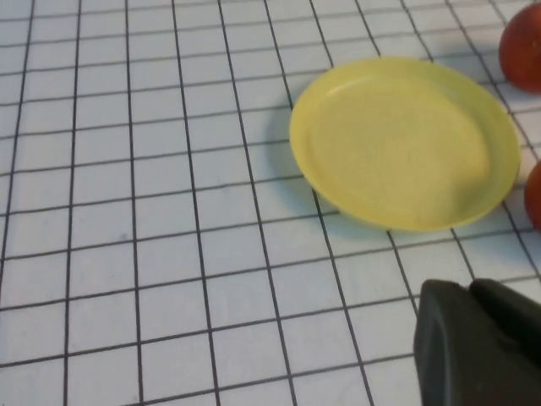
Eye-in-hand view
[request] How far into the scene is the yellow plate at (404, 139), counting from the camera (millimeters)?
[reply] 446 millimeters.
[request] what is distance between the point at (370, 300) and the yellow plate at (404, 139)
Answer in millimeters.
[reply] 155 millimeters.
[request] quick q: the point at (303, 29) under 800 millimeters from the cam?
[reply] Yes.
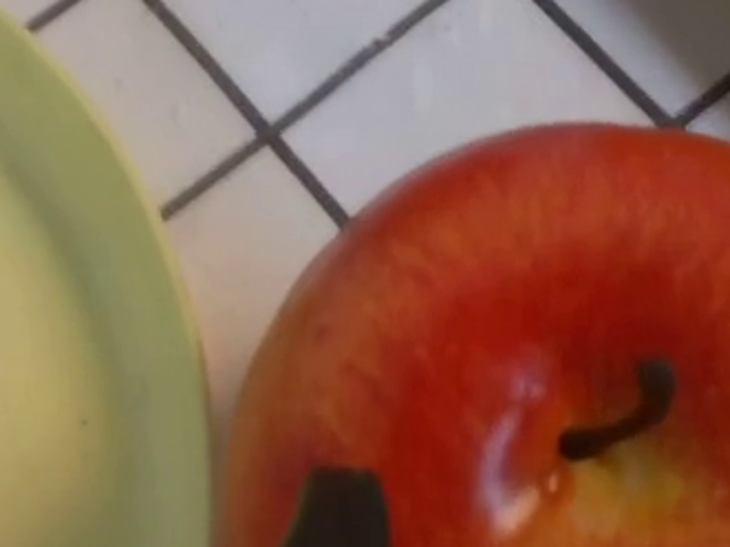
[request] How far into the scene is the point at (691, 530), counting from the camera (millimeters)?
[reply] 122 millimeters.
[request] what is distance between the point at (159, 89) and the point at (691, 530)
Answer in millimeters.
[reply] 126 millimeters.
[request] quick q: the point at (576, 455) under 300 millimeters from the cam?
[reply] Yes.
